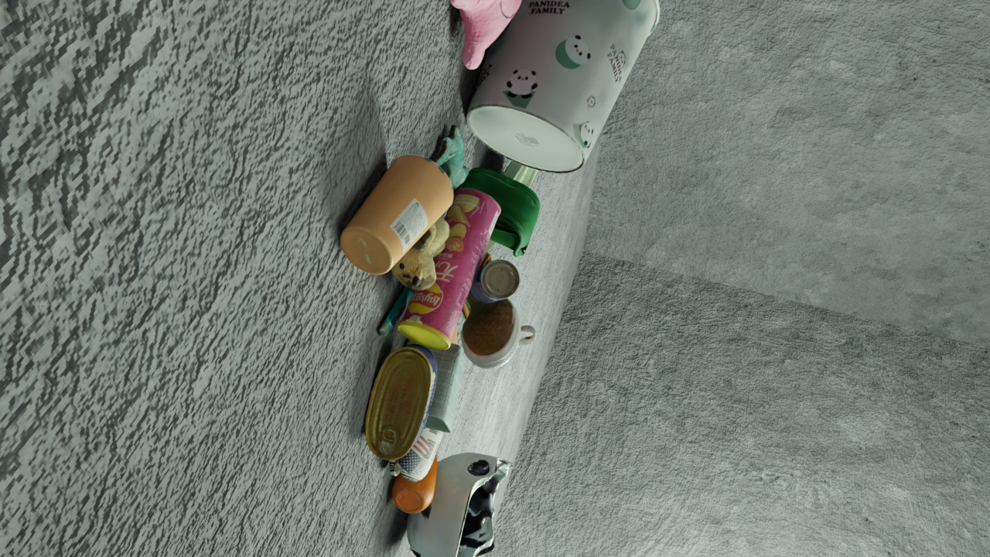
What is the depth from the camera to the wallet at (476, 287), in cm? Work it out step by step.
Edges: (489, 252), (465, 318)
Physical span across the line of sight ≈ 12.8 cm
Apparent span = √((489 - 465)² + (318 - 252)²) = 70 px
Focal length ≈ 710 px
Distance from the camera = focal length · physical span / apparent span = 710 · 12.8 / 70 = 129.8 cm
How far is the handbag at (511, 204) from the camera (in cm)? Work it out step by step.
Edges: (459, 186), (532, 233)
Physical span across the line of sight ≈ 13.0 cm
Apparent span = √((532 - 459)² + (233 - 186)²) = 87 px
Distance from the camera = focal length · physical span / apparent span = 710 · 13.0 / 87 = 106.1 cm
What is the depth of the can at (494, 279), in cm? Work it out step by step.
Edges: (473, 281), (519, 281)
Physical span across the line of sight ≈ 6.5 cm
Apparent span = 519 - 473 = 46 px
Distance from the camera = focal length · physical span / apparent span = 710 · 6.5 / 46 = 100.3 cm
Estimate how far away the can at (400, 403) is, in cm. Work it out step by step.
Edges: (414, 345), (384, 460)
Physical span across the line of sight ≈ 15.4 cm
Apparent span = √((414 - 384)² + (460 - 345)²) = 119 px
Distance from the camera = focal length · physical span / apparent span = 710 · 15.4 / 119 = 91.9 cm
